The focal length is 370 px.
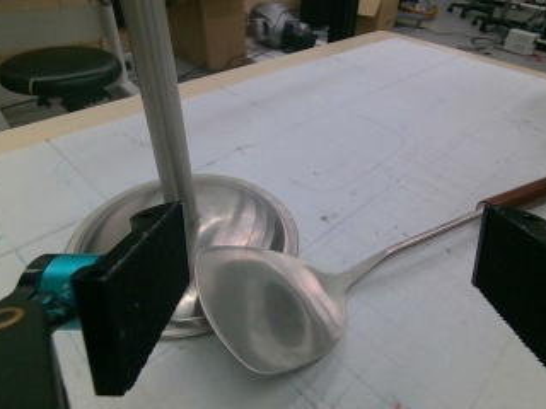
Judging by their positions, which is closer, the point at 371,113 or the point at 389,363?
the point at 389,363

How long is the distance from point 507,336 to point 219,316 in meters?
0.159

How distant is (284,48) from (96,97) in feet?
5.804

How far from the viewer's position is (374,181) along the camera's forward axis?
31.1 centimetres

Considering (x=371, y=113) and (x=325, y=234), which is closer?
(x=325, y=234)

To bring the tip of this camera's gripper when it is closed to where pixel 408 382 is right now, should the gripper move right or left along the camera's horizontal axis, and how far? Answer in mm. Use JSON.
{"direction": "right", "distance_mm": 50}

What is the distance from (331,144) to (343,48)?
357 mm

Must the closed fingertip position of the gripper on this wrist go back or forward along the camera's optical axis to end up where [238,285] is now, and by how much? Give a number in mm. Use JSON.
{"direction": "forward", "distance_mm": 77}

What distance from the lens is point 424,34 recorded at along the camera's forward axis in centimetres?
324.2

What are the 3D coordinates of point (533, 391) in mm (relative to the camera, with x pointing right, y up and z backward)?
(129, -93, -174)

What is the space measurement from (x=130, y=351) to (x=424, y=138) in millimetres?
365

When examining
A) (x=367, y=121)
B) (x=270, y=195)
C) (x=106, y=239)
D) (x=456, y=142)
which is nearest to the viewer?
(x=106, y=239)

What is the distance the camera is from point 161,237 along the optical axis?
8.7 cm

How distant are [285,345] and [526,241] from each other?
0.434 feet

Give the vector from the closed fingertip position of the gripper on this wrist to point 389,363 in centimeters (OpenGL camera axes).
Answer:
(4.3, -7.4, -7.3)

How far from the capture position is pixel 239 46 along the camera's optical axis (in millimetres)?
2375

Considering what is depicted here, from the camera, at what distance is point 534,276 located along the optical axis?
2.93 inches

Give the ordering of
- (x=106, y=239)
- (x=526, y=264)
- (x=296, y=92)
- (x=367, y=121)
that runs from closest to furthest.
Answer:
(x=526, y=264) → (x=106, y=239) → (x=367, y=121) → (x=296, y=92)

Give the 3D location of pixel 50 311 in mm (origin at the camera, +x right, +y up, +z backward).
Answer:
(-41, -20, -71)

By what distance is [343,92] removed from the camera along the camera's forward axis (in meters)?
0.461

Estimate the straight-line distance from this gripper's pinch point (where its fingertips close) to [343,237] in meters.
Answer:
0.150

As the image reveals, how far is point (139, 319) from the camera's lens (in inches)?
2.96

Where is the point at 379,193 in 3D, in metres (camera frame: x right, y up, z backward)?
(0.088, 0.009, -0.299)

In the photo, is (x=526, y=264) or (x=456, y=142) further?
(x=456, y=142)

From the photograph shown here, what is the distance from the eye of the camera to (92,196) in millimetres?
288

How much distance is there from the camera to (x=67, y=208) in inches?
10.84

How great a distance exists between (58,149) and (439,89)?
45.1cm
